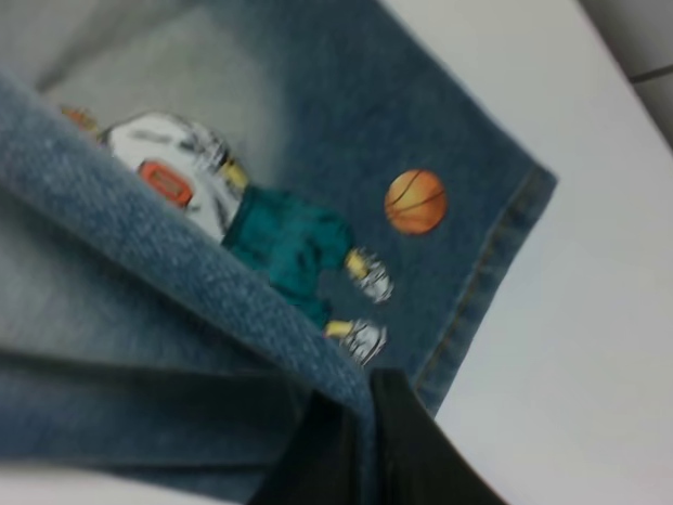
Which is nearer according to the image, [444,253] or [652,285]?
[444,253]

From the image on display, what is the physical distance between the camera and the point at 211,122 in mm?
260

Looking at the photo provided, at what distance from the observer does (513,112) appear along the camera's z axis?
0.323 meters

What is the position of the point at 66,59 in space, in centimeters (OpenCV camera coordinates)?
(-9.6, -6.9, 23.9)

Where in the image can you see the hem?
(210, 286)

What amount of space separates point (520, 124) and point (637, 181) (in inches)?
3.16

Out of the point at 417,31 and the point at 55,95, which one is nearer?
the point at 55,95

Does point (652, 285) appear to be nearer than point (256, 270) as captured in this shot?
No

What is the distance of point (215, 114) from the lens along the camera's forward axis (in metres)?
0.261

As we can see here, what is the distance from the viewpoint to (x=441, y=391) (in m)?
0.305

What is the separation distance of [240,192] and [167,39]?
0.208 ft

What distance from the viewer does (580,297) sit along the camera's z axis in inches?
13.47

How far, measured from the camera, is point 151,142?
0.847 ft

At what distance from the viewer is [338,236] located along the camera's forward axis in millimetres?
282

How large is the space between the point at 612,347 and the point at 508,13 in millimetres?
179

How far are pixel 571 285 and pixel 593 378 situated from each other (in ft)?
0.168

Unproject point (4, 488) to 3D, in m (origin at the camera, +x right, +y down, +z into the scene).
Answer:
(-0.123, 0.088, 0.248)

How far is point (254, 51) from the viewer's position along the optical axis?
0.265 meters
